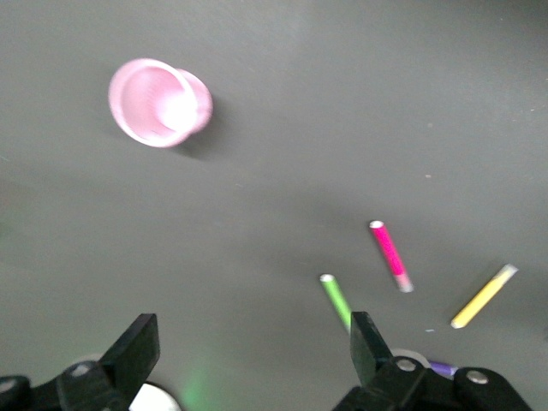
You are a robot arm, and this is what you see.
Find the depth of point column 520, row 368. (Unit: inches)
22.9 inches
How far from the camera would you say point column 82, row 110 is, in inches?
17.8 inches
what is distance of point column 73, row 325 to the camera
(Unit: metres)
0.568 metres
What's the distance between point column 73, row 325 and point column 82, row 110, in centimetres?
36.7 centimetres
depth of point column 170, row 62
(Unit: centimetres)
43.0 centimetres
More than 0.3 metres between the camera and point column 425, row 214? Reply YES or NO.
YES
